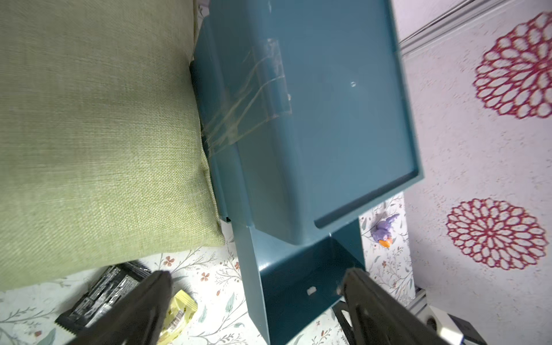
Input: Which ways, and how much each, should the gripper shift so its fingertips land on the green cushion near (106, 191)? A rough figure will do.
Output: 129 mm left, then 2 mm up, then 74 mm forward
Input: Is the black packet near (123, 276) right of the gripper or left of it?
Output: left
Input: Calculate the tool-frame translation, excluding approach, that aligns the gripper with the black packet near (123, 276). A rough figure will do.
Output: 180 mm left, then 140 mm down
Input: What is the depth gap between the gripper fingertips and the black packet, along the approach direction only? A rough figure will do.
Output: about 104 mm
